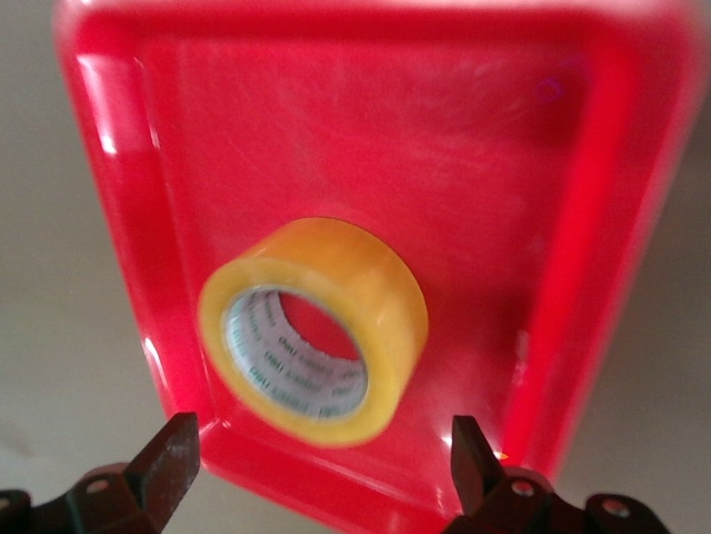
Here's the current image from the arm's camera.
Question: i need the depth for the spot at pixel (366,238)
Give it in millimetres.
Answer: 217 millimeters

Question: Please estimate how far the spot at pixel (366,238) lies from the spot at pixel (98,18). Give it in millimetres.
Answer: 159 millimeters

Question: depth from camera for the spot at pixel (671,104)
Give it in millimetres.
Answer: 131 millimeters

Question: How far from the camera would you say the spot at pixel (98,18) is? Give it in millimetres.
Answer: 194 millimeters

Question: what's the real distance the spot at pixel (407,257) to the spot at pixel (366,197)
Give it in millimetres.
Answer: 37 millimeters

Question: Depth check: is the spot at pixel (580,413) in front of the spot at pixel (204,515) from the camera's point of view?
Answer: Yes

